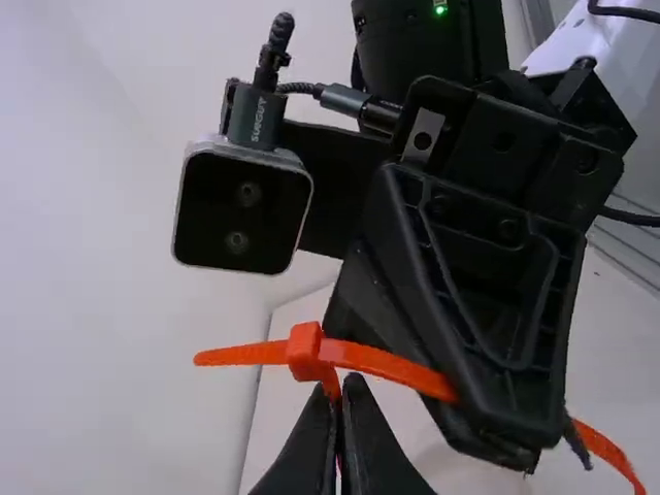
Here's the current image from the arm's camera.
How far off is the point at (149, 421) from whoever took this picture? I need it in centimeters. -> The camera is 53.2 centimeters from the point at (149, 421).
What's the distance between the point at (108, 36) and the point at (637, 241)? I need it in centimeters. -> 101.1 centimeters
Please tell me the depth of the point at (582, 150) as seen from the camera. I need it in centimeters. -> Maybe 11.6 centimeters.
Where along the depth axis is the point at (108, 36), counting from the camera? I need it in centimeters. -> The point at (108, 36) sits about 77.2 centimeters away.
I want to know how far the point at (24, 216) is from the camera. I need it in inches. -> Maybe 19.7 inches.
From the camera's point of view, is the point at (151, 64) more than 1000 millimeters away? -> no
